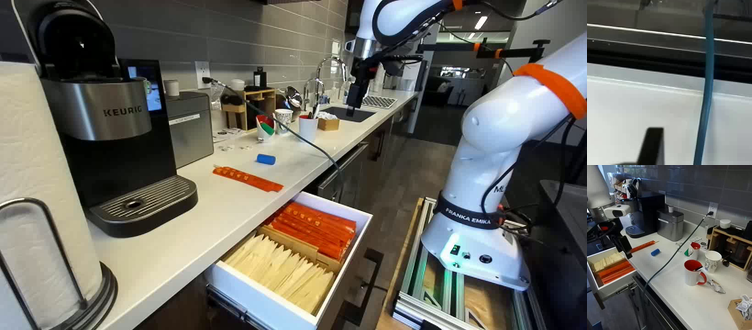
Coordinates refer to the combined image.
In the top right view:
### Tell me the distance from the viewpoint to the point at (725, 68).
16.7 inches

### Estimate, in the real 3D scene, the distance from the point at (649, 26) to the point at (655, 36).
1.1 inches

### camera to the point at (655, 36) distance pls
16.7 inches

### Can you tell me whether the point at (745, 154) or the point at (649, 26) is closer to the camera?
The point at (745, 154)

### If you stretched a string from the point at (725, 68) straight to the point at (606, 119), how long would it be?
5.8 inches

